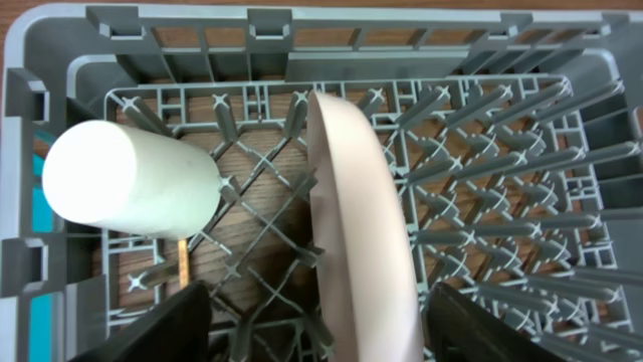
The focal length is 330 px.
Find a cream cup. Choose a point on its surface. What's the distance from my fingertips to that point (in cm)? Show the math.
Where the fingertips would meet: at (318, 299), depth ≈ 9.5 cm
Cream cup: at (132, 181), depth ≈ 17.3 cm
Forward = object depth - fingertip depth = 17.3 - 9.5 = 7.8 cm
Right of the fingertips ≈ -9.9 cm
Down from the fingertips ≈ -3.4 cm
Straight-line distance = √(forward² + right² + down²) = √(7.8² + (-9.9)² + (-3.4)²) = 13.1 cm
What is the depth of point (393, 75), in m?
0.30
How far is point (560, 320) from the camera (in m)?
0.29
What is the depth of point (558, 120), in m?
0.33
